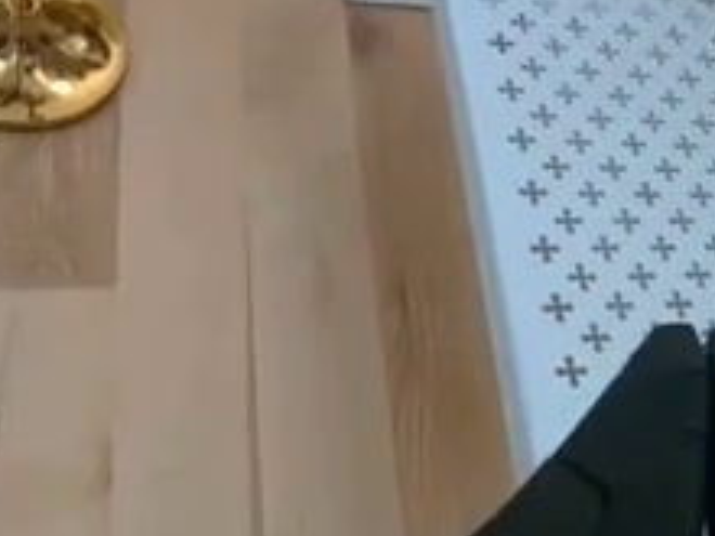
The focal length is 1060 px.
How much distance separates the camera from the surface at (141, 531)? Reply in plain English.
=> The camera is separated from the surface at (141, 531) by 13.5 in.
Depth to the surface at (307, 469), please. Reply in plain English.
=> Looking through the camera, the surface at (307, 469) is about 14.1 in away.
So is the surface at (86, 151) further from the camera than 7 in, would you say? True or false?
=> true
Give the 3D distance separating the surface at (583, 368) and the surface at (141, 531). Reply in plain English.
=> The estimated distance from the surface at (141, 531) to the surface at (583, 368) is 6.5 in.
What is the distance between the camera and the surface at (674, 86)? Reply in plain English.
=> Seen from the camera, the surface at (674, 86) lies at a depth of 11.1 in.
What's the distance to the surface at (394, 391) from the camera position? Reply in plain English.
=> Along the camera's viewing axis, the surface at (394, 391) is 14.8 in out.
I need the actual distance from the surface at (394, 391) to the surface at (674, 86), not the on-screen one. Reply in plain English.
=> The Euclidean distance from the surface at (394, 391) to the surface at (674, 86) measures 5.9 in.
